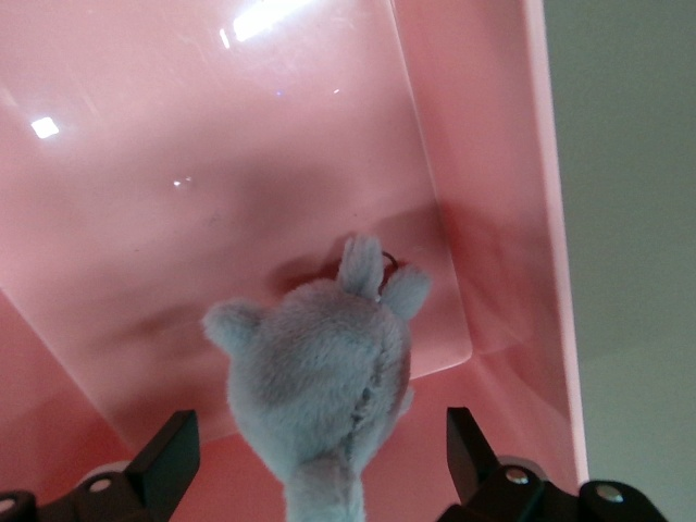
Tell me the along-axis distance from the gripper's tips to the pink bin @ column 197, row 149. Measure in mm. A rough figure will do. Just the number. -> 35
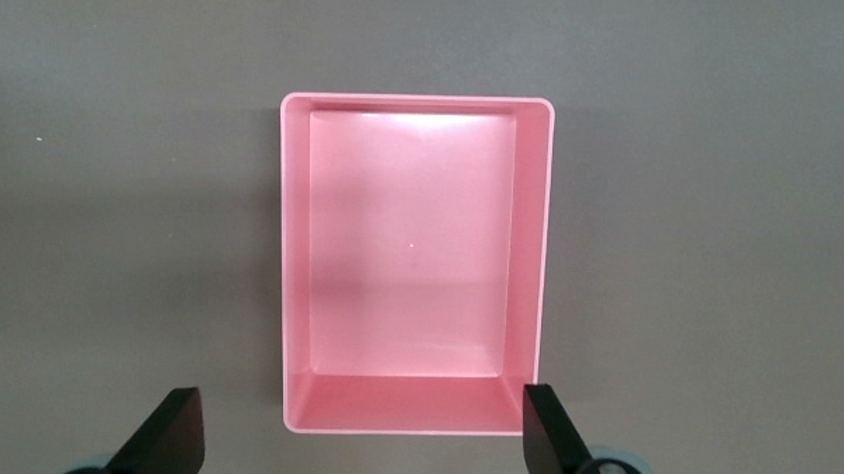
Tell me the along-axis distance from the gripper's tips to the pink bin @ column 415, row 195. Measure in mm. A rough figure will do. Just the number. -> 426
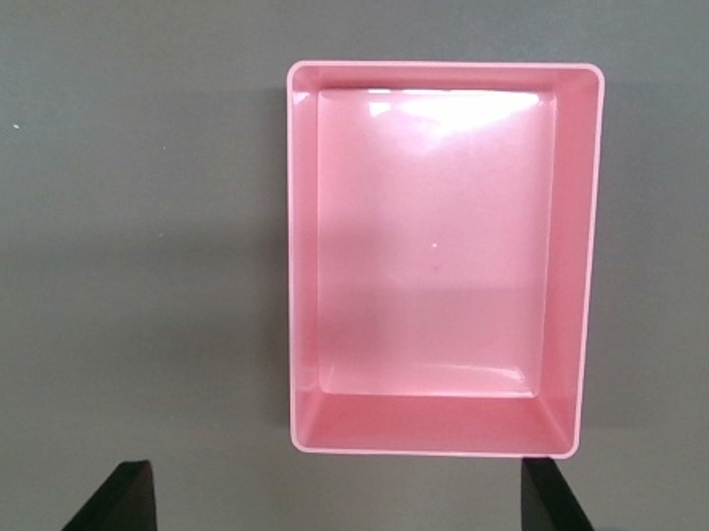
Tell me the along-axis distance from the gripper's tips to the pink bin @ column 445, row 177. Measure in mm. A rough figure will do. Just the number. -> 427
